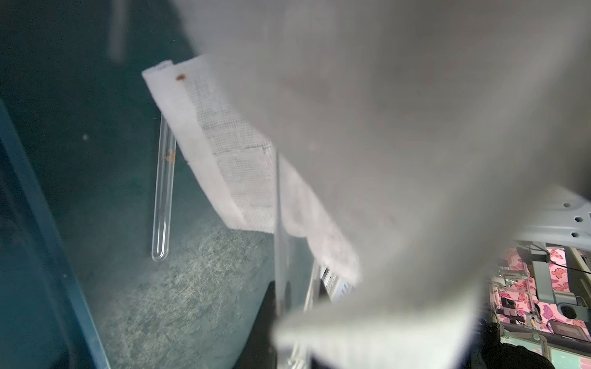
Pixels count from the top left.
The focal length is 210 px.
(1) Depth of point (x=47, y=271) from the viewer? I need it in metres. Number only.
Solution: 0.145
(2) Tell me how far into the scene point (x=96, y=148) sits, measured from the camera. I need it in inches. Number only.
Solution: 7.0
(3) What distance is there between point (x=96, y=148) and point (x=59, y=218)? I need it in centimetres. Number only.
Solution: 5.7
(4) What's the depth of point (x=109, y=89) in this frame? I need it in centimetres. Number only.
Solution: 18.7
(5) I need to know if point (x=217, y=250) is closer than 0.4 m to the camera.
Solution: Yep.
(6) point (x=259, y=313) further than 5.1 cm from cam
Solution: Yep.
